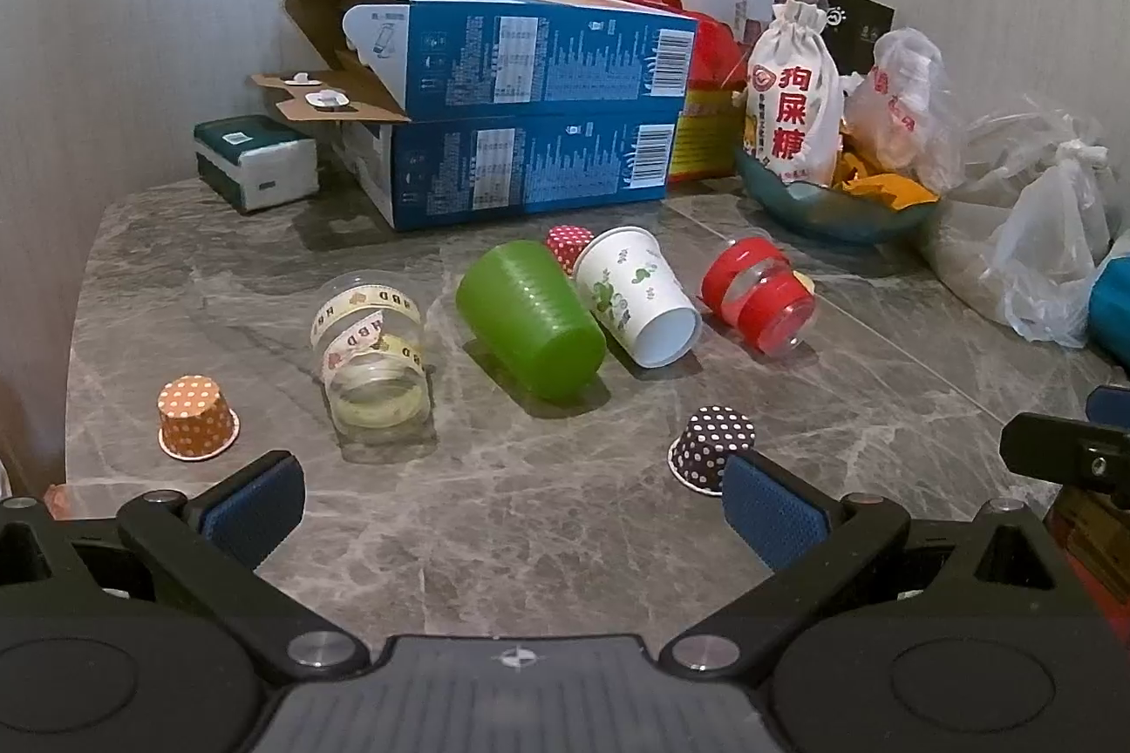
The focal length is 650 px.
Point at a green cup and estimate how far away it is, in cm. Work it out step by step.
Location: (513, 297)
Endpoints: (484, 253), (581, 389)
Size in the image = √((581 − 484)² + (389 − 253)²) = 167 px
Actual size ≈ 10.0 cm
Distance = focal length × actual size ÷ size in the image = 650 × 10.0 ÷ 167 = 38.9 cm
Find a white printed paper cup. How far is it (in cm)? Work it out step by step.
Location: (625, 281)
Endpoints: (599, 235), (674, 361)
Size in the image = √((674 − 599)² + (361 − 235)²) = 147 px
Actual size ≈ 9.7 cm
Distance = focal length × actual size ÷ size in the image = 650 × 9.7 ÷ 147 = 42.9 cm
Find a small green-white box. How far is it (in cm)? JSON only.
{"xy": [252, 159], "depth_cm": 56.3}
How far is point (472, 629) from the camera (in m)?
0.25
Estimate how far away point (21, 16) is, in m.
0.48
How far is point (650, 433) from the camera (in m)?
0.37
